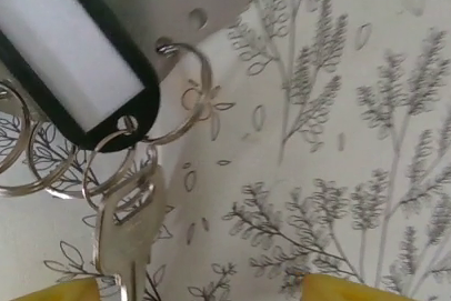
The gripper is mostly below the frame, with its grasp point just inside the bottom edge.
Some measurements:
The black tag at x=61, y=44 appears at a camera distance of 8.2 cm.
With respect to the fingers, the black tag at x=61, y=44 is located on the left.
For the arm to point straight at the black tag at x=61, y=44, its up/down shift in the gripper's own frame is 5.2 cm up.
